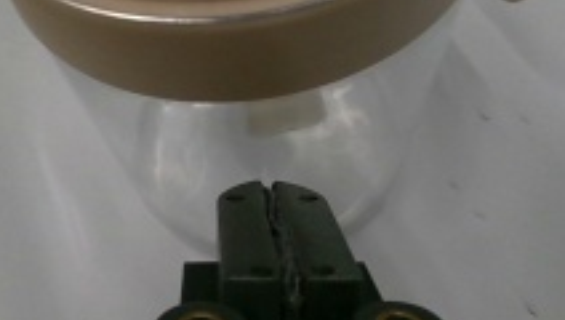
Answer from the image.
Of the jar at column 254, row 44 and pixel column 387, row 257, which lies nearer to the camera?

the jar at column 254, row 44

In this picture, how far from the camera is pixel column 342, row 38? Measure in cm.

7.4 cm

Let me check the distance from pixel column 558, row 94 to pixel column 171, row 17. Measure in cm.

13.4 cm

